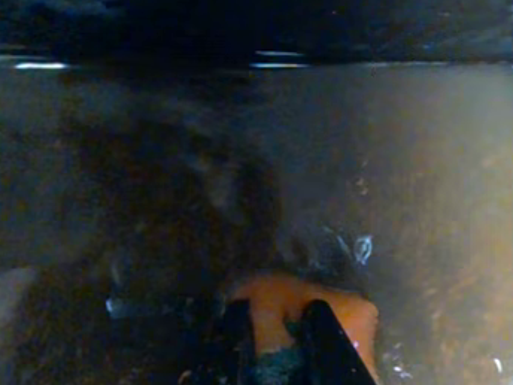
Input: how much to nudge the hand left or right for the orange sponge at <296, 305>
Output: It's 0.5 cm right.
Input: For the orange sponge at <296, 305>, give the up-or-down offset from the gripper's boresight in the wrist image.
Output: Go 0.5 cm up.
